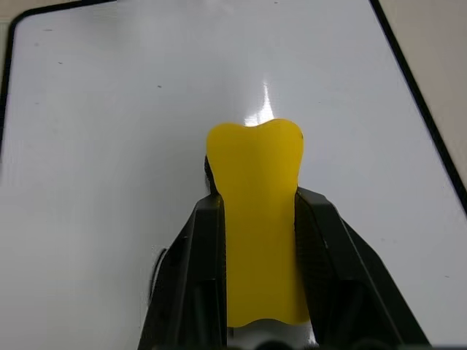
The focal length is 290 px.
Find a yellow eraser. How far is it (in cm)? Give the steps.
Pixel: (257, 219)
Edge pixels: (254, 126), (263, 319)
Size in pixels = √((263 - 254)² + (319 - 126)²) = 193 px
Physical size ≈ 6.1 cm
Distance = focal length × physical size / size in pixels = 290 × 6.1 / 193 = 9.2 cm
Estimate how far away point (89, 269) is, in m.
0.108
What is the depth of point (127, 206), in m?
0.115
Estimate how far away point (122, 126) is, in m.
0.127
